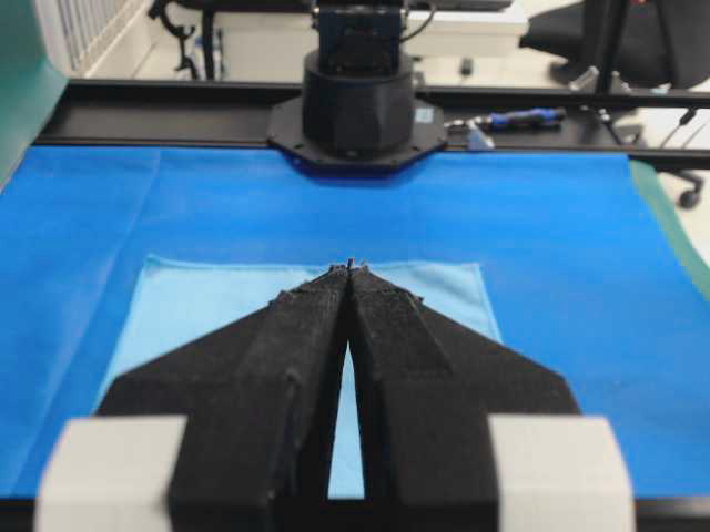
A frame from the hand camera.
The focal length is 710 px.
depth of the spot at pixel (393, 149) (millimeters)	768
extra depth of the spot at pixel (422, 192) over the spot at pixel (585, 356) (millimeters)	623
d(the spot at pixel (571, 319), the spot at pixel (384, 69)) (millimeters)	645
